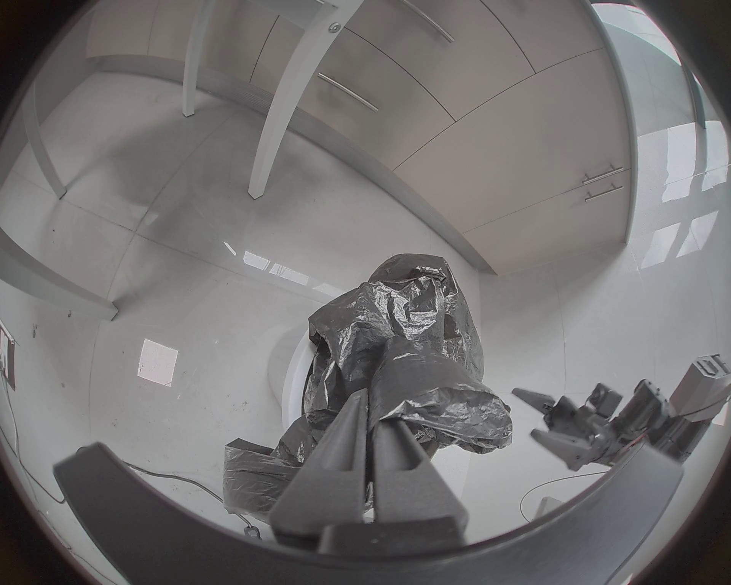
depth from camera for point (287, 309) Maybe 38.4 cm.
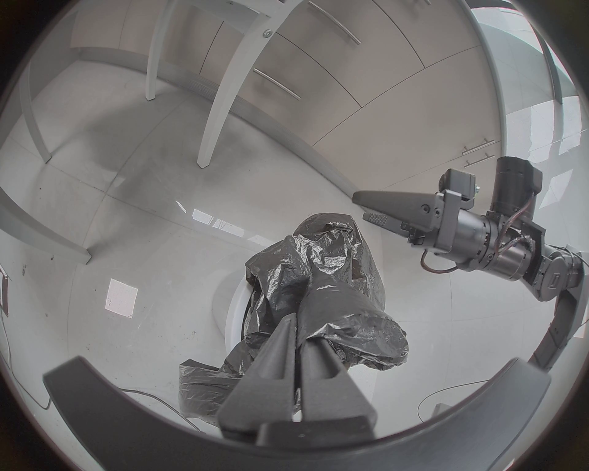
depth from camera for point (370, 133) Maybe 44.2 cm.
